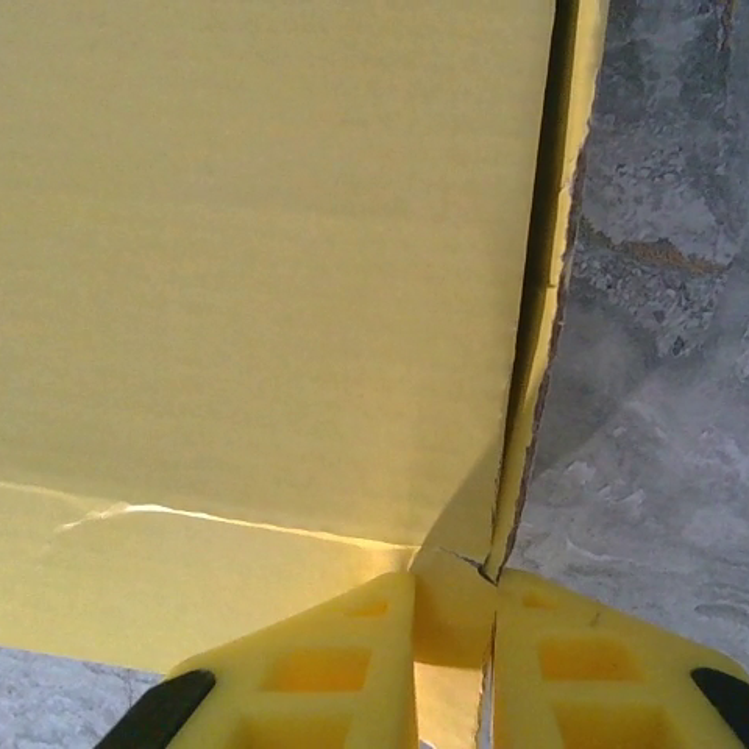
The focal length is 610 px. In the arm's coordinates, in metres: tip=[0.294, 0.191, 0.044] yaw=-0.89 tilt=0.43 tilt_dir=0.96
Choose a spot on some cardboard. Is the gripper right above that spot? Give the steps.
Cardboard: pixel (252, 305)
Going straight down, the gripper lands at: (453, 605)
Error right in the picture ≈ -0.028 m
Error up in the picture ≈ 0.046 m
Picture right, in the arm's axes = (cos(yaw), sin(yaw)) = (cos(-0.89), sin(-0.89)) = (0.629, -0.777)
Picture up, in the arm's axes = (-sin(yaw), cos(yaw)) = (0.777, 0.629)
Move = error right × picture right + error up × picture up = -0.028 × (0.629, -0.777) + 0.046 × (0.777, 0.629) = (0.018, 0.051) m
Target = tip + move = (0.294, 0.191) + (0.018, 0.051) = (0.312, 0.242) m
Distance to move = √(0.018² + 0.051²) = 0.054 m
Lined up (within 0.02 m)? 0.054 ≥ 0.02, so no
